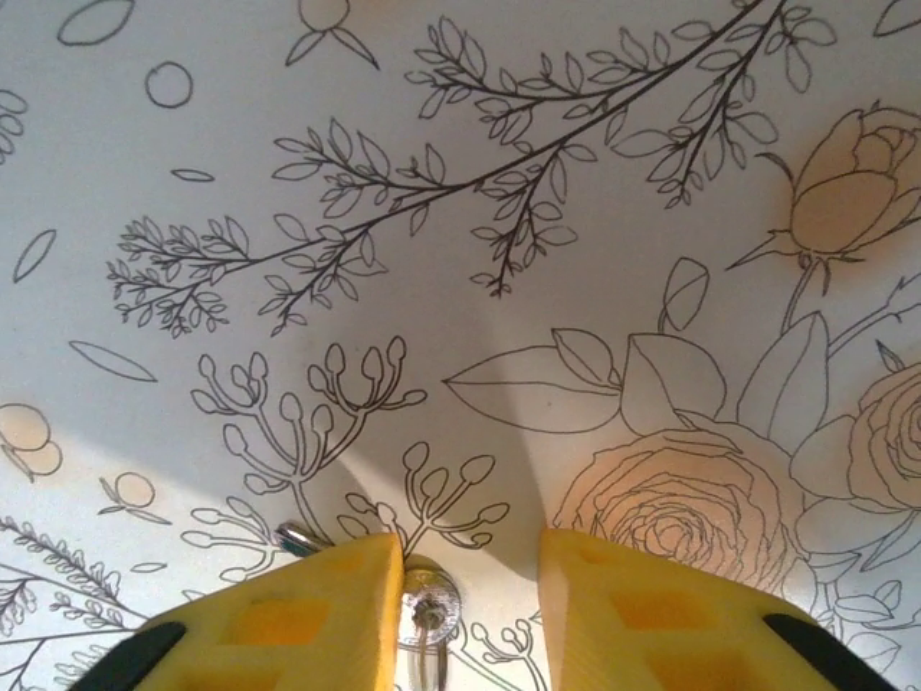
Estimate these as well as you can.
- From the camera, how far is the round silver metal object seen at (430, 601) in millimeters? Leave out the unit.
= 96
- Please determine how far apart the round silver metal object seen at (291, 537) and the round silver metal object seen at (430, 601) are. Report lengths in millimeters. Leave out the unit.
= 26
